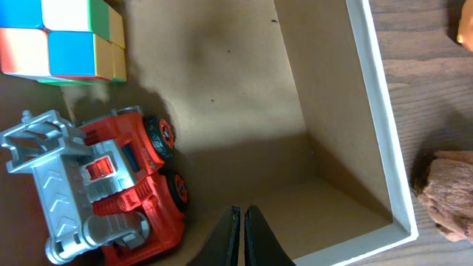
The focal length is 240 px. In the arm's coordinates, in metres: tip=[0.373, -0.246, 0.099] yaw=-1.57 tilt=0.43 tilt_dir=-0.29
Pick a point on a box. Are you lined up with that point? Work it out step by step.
Box: pixel (259, 70)
Going straight down, the gripper lands at: (220, 168)
Gap right in the image ≈ 0.031 m
Gap up in the image ≈ 0.081 m
Image right, in the arm's axes = (cos(yaw), sin(yaw)) = (cos(-1.57), sin(-1.57)) = (0.001, -1.000)
Image up, in the arm's axes = (-sin(yaw), cos(yaw)) = (1.000, 0.001)
Move = gap right · image right + gap up · image up = 0.031 · (0.001, -1.000) + 0.081 · (1.000, 0.001) = (0.081, -0.031) m
Goal = tip + move = (0.373, -0.246) + (0.081, -0.031) = (0.454, -0.277) m
Distance to move = √(0.081² + (-0.031)²) = 0.087 m
Lined up (within 0.02 m)? 0.087 ≥ 0.02, so no
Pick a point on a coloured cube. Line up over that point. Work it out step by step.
Coloured cube: pixel (79, 50)
Going straight down, the gripper lands at: (220, 168)
Gap right in the image ≈ -0.085 m
Gap up in the image ≈ 0.078 m
Image right, in the arm's axes = (cos(yaw), sin(yaw)) = (cos(-1.57), sin(-1.57)) = (0.001, -1.000)
Image up, in the arm's axes = (-sin(yaw), cos(yaw)) = (1.000, 0.001)
Move = gap right · image right + gap up · image up = -0.085 · (0.001, -1.000) + 0.078 · (1.000, 0.001) = (0.078, 0.085) m
Goal = tip + move = (0.373, -0.246) + (0.078, 0.085) = (0.451, -0.161) m
Distance to move = √(0.078² + 0.085²) = 0.115 m
Lined up already (within 0.02 m)? 0.115 ≥ 0.02, so no
